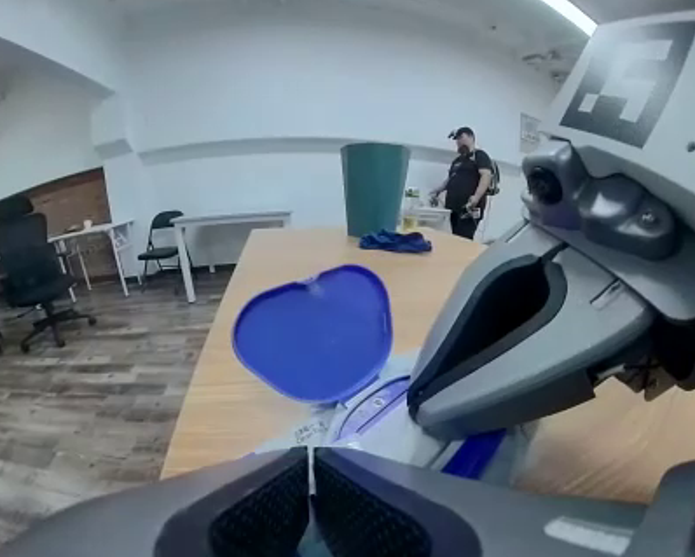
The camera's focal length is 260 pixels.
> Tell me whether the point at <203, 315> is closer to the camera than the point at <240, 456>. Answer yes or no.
no
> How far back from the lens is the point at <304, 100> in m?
Depth: 2.58m.
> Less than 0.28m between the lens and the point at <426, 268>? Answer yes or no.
no
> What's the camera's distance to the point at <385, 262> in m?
Depth: 0.57m.
